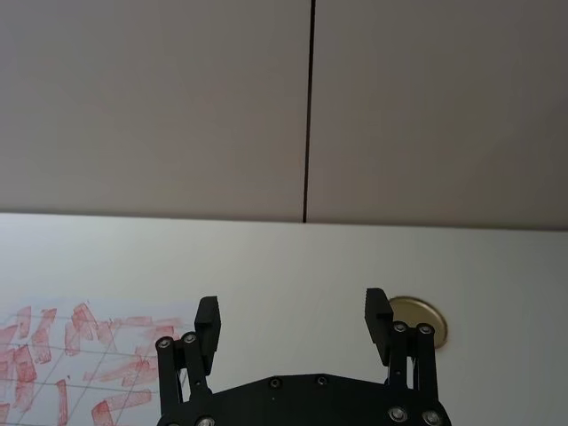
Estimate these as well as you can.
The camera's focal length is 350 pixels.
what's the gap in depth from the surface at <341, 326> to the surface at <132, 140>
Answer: Approximately 70 millimetres.
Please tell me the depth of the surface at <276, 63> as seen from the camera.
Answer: Approximately 342 millimetres.
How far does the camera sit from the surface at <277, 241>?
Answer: Approximately 418 millimetres.
